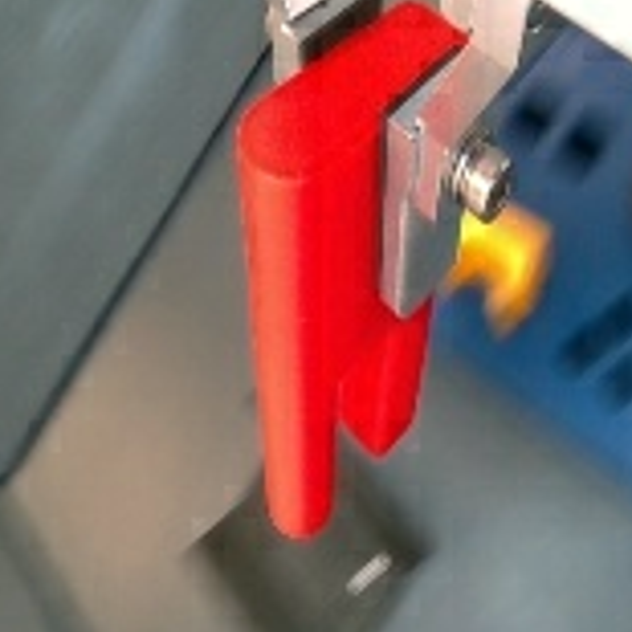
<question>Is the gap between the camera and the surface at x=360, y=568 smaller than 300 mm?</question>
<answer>Nope</answer>
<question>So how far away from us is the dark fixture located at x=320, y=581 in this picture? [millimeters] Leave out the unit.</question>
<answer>424</answer>
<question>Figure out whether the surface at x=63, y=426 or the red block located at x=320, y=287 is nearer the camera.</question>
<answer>red block located at x=320, y=287</answer>
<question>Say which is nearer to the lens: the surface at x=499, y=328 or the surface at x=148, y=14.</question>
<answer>surface at x=499, y=328</answer>
